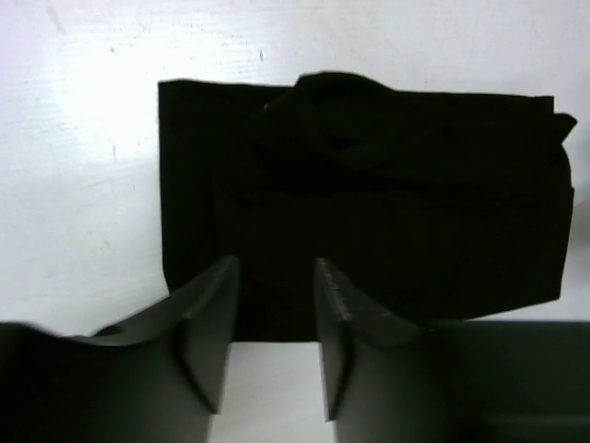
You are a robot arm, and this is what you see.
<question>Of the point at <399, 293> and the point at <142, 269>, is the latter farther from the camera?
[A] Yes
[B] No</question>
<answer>B</answer>
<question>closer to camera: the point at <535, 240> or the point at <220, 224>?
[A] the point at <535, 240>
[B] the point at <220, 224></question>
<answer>B</answer>
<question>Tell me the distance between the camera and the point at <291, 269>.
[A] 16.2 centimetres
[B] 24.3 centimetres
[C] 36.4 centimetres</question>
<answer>B</answer>
